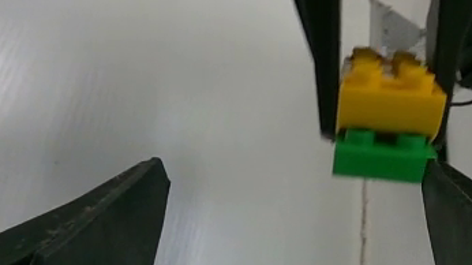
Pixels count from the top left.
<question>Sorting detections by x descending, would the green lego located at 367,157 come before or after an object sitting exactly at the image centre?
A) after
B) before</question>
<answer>B</answer>
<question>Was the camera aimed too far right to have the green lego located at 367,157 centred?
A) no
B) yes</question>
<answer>A</answer>
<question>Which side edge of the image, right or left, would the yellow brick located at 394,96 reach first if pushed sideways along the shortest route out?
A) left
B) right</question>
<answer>B</answer>
